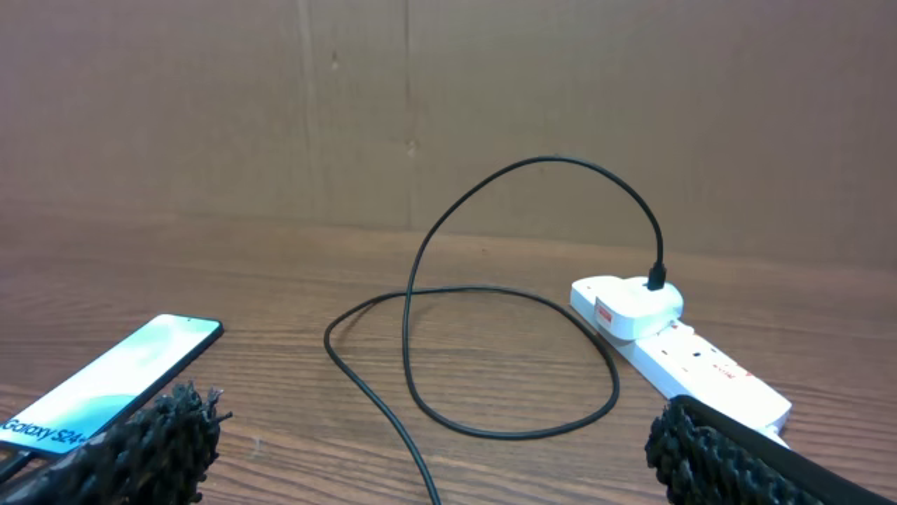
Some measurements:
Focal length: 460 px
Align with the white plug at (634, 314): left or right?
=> right
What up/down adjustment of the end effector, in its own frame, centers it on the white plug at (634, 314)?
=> down: 0.130 meters
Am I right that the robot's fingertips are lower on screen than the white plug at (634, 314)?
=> yep
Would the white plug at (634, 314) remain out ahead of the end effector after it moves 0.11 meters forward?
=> yep
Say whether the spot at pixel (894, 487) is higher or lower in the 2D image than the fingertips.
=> lower
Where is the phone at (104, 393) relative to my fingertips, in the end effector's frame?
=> left: 0.265 meters; down: 0.174 meters; forward: 0.198 meters
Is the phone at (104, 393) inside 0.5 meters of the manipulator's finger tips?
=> yep
